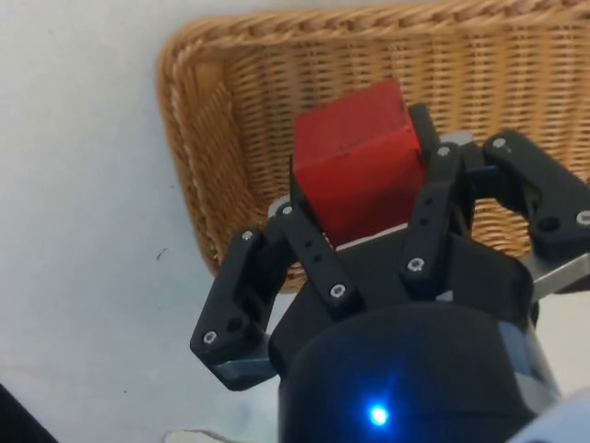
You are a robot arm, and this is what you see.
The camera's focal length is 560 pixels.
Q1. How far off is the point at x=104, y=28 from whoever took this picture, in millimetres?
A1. 331 mm

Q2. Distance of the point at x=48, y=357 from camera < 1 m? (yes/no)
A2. Yes

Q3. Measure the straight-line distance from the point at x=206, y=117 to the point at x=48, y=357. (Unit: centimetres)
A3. 35 cm

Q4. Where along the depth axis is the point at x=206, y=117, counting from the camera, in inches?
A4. 13 in

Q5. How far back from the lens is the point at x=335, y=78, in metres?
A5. 0.34 m

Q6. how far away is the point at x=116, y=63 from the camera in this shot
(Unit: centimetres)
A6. 35 cm

